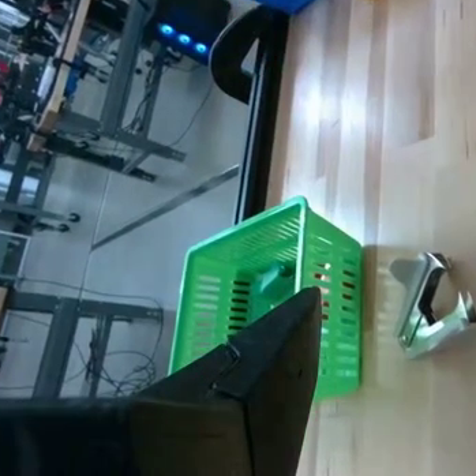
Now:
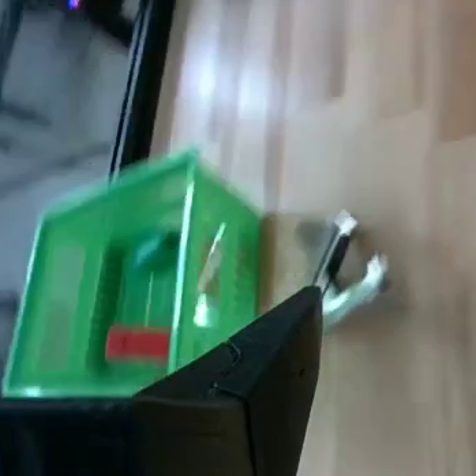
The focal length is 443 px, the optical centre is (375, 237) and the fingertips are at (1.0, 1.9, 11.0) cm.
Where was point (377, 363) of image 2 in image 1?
[469, 390]
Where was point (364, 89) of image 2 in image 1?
[451, 130]
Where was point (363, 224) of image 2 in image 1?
[453, 257]
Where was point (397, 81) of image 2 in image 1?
out of view
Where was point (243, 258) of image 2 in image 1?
[348, 287]
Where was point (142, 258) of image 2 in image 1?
[265, 285]
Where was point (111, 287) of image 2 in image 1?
[241, 308]
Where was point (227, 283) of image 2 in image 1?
[335, 308]
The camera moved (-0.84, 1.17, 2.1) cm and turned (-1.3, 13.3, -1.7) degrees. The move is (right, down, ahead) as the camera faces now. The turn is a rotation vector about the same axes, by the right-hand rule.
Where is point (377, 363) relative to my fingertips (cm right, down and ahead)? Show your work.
Same point in image 1: (469, 390)
Lens distortion: small
Without the rotation = (469, 390) rotated by (1.3, -13.3, 1.7) degrees = (360, 377)
Disparity in x = 360 - 377 = -17 px
Pixels from centre = 360 - 375 = -15 px
Depth = (focal length · move right - pixels from centre · move ahead) / disparity = (443 · (-0.84) - (-15) · 2.1) / (-17) = (-372.12 - (-31.5)) / (-17) = -340.62 / (-17) = 20.0 cm
Right of the camera = (x - centre x) · depth / focal length = (377 - 375) · 20.0 / 443 = 0.1 cm
Down from the camera = (y - centre y) · depth / focal length = (363 - 237) · 20.0 / 443 = 5.7 cm
From the fingertips = (right, down, depth) - fingertips = (0.1, 5.7, 20.0) - (1.0, 1.9, 11.0) = (-0.9, 3.8, 9.0) cm
Is that point where the fingertips would close? no
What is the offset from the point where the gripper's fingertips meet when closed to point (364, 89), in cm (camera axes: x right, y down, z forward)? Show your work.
Same point in image 1: (451, 130)
Lens distortion: small
Without the rotation = (451, 130) rotated by (1.3, -13.3, 1.7) degrees = (351, 122)
Disparity in y = 122 - 89 = 33 px
Pixels from centre = 122 - 237 = -115 px
Depth = (focal length · move down - pixels from centre · move ahead) / disparity = (443 · 1.17 - (-115) · 2.1) / 33 = (518.31 - (-241.5)) / 33 = 759.81 / 33 = 23.0 cm
Right of the camera = (x - centre x) · depth / focal length = (364 - 375) · 23.0 / 443 = -0.6 cm
Down from the camera = (y - centre y) · depth / focal length = (89 - 237) · 23.0 / 443 = -7.7 cm
From the fingertips = (right, down, depth) - fingertips = (-0.6, -7.7, 23.0) - (1.0, 1.9, 11.0) = (-1.6, -9.6, 12.0) cm
Is that point where the fingertips would close? no
